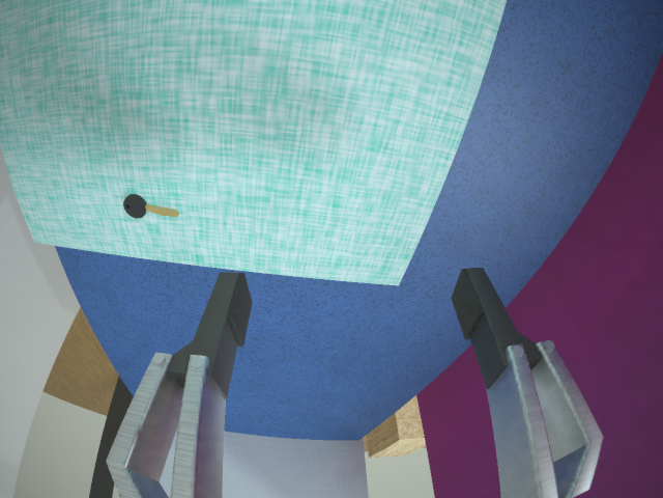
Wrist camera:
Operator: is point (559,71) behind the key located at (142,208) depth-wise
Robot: No.
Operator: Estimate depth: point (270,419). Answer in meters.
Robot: ~0.533 meters.
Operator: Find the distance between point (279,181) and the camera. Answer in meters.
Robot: ~0.212 meters.
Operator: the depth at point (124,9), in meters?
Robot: ~0.121 meters.
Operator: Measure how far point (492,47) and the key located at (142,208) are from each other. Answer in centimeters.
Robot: ~27.5 centimeters.
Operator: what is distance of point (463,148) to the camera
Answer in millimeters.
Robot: ~200 millimeters.
